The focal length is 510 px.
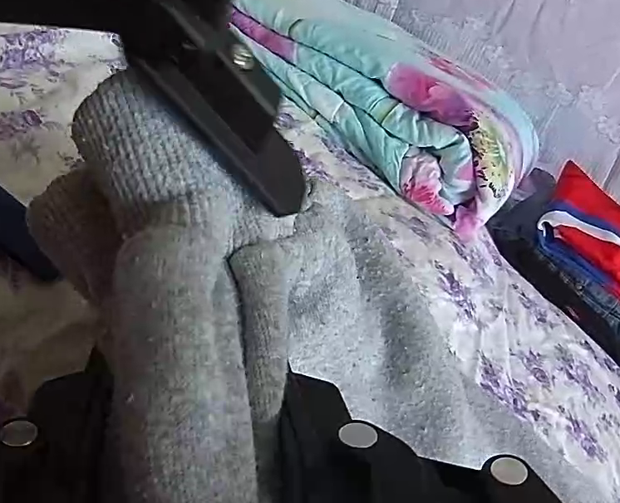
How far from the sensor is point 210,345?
3.41 inches

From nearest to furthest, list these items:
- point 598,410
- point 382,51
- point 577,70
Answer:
point 598,410, point 382,51, point 577,70

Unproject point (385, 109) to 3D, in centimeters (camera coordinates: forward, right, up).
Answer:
(50.3, 8.0, 14.0)

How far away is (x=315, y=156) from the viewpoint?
0.444m

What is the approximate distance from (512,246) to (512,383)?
0.271 meters

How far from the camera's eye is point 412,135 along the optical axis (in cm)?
49.0

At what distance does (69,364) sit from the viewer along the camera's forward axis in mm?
152

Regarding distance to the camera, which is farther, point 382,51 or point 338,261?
point 382,51

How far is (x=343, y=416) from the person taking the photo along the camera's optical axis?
9.3cm

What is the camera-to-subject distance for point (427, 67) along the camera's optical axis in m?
0.579

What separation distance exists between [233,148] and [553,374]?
16.15 inches

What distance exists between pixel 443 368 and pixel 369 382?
3.3 cm

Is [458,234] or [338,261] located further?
[458,234]

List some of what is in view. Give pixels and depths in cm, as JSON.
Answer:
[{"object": "folded flowered quilt", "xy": [395, 91], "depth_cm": 49.8}, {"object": "pants", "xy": [352, 308], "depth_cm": 17.5}]

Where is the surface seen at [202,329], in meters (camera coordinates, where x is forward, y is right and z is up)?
(0.087, -0.018, -0.014)

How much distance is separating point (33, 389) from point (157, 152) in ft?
0.297

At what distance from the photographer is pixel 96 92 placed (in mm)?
95

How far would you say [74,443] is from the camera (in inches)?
2.88
